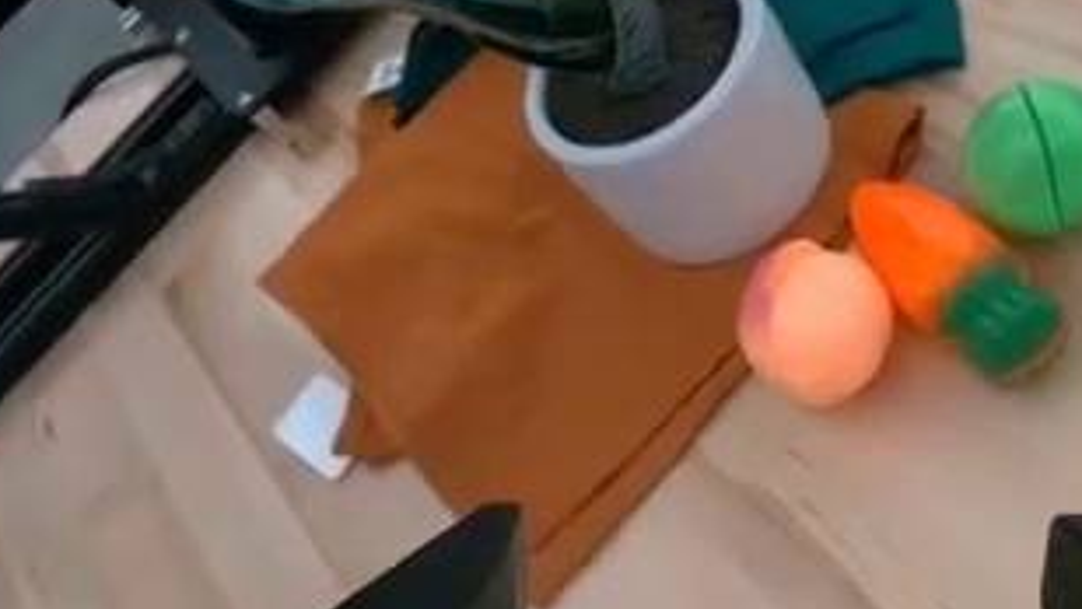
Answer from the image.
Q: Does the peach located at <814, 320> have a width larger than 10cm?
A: no
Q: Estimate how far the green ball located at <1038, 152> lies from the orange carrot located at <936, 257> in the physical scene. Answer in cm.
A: Straight-line distance, the orange carrot located at <936, 257> to the green ball located at <1038, 152>: 4.5cm.
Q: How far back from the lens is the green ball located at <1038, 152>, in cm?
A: The camera sees the green ball located at <1038, 152> at a depth of 35.3cm.
